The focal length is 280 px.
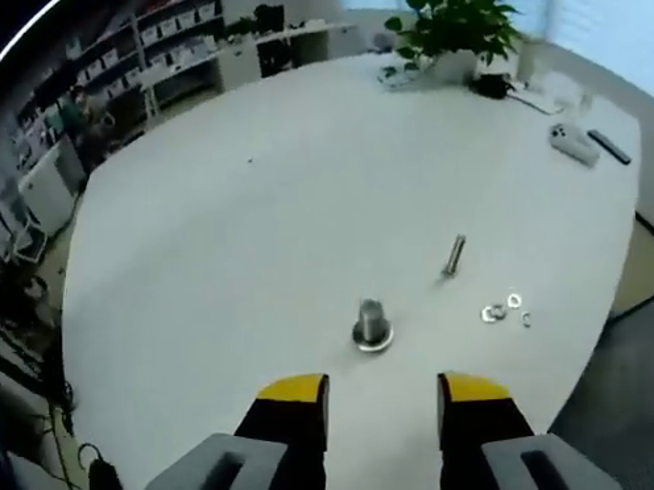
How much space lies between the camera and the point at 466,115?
555mm

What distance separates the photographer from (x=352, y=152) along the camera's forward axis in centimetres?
47.3

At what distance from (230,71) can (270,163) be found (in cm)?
257.1

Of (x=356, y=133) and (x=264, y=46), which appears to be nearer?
(x=356, y=133)

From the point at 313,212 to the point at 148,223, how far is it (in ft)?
1.046

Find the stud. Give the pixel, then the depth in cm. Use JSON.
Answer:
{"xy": [372, 323], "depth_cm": 21.4}

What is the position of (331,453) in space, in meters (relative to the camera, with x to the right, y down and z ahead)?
(-0.005, 0.179, 0.192)

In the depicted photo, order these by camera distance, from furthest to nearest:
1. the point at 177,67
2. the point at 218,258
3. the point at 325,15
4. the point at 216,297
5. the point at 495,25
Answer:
1. the point at 325,15
2. the point at 177,67
3. the point at 495,25
4. the point at 218,258
5. the point at 216,297

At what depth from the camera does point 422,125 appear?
0.524 meters

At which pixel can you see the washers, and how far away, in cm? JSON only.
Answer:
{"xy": [499, 311], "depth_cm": 24.9}

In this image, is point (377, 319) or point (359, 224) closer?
point (377, 319)

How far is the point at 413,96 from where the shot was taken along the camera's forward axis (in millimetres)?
644

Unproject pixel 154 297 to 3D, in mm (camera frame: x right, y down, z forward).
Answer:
(-243, 68, 330)

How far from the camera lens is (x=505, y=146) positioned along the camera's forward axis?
1.486 ft

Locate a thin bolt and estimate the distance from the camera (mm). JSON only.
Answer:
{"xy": [454, 254], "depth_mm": 262}

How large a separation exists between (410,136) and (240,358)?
472 millimetres

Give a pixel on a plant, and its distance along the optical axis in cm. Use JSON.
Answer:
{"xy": [456, 20], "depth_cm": 52.7}

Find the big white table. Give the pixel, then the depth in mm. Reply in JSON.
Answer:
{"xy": [269, 194], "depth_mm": 424}

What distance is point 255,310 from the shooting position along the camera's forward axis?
0.978 ft

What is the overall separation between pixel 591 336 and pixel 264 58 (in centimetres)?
402.8

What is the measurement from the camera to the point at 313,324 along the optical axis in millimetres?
277

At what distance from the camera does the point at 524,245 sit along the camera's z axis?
0.297 meters
